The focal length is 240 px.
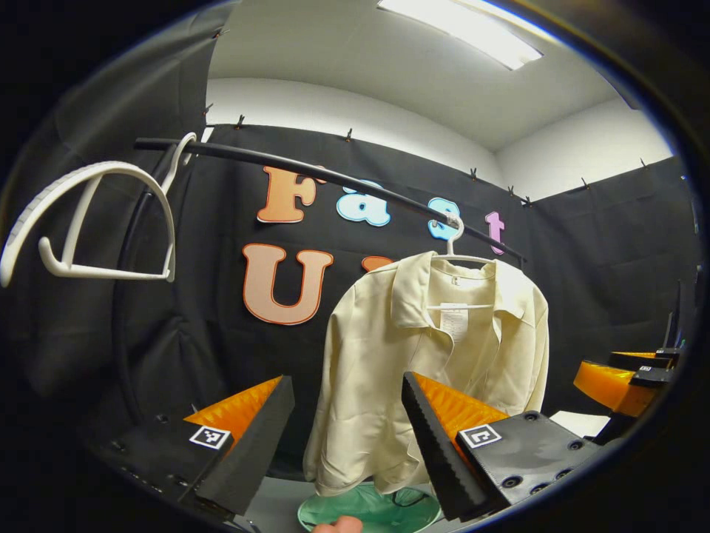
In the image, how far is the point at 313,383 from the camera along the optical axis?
29.82 inches

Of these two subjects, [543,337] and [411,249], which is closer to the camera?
[543,337]

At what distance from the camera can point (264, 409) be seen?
0.092 metres

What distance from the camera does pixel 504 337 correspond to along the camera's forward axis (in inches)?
11.61

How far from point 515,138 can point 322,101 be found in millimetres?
2141

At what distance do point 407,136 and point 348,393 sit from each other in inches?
85.20

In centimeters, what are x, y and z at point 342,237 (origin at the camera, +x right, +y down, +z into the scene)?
(-4.5, -12.1, 88.1)

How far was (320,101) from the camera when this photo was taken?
1.550 metres

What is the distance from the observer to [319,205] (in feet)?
2.942

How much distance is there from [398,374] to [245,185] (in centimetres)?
90.8

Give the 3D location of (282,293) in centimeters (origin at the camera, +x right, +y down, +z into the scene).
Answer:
(-25.5, 10.7, 79.5)

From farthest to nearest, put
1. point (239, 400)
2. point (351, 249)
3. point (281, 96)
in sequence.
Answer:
1. point (281, 96)
2. point (351, 249)
3. point (239, 400)

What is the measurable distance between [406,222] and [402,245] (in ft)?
0.397

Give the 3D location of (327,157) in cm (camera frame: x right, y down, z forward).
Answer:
(-12.4, -57.0, 97.8)

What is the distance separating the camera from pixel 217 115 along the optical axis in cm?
115.2

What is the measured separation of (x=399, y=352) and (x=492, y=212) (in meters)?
1.127

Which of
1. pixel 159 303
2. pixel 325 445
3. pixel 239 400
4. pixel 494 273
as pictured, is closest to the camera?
pixel 239 400

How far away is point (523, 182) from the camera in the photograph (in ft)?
6.175

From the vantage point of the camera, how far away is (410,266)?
0.385 m

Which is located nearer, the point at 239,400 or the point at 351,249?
the point at 239,400

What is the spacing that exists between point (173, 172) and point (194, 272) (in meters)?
0.684

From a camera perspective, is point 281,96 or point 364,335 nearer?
point 364,335

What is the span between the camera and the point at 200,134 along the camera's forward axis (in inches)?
29.93
